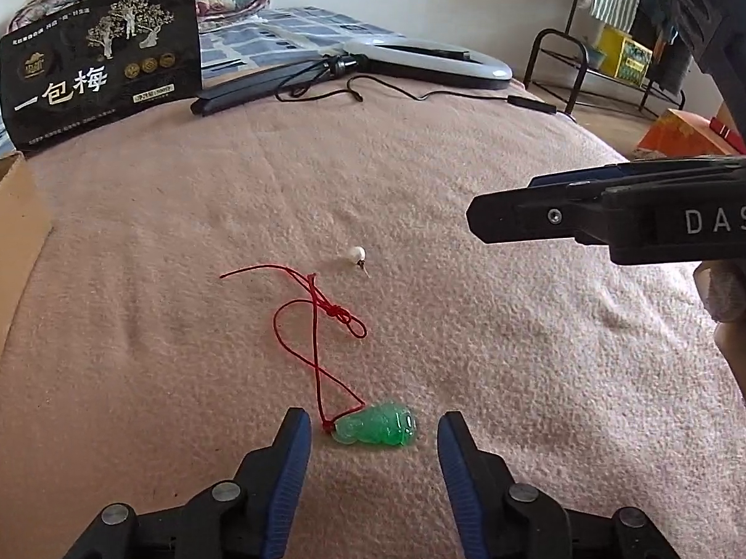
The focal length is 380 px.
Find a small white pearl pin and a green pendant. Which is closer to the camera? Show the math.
Small white pearl pin: at (357, 256), depth ≈ 18.9 cm
Green pendant: at (377, 426), depth ≈ 13.7 cm
Comparison: 13.7 < 18.9
Answer: green pendant
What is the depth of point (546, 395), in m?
0.151
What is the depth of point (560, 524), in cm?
6.3
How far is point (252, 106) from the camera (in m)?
0.313
